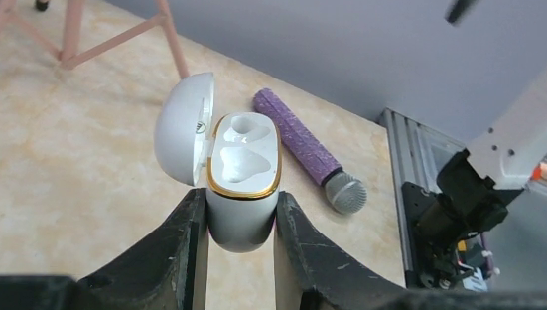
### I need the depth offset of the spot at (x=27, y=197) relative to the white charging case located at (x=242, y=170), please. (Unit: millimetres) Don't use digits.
Two hundred ninety-four millimetres

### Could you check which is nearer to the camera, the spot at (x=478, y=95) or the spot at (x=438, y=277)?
The spot at (x=438, y=277)

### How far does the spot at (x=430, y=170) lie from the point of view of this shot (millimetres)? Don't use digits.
Seven hundred eighty-five millimetres

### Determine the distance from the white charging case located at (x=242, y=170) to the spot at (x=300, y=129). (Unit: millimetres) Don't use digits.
Five hundred twenty millimetres

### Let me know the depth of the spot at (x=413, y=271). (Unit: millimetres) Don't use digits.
Five hundred eighty-three millimetres

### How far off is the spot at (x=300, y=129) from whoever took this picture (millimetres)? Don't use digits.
Six hundred forty millimetres

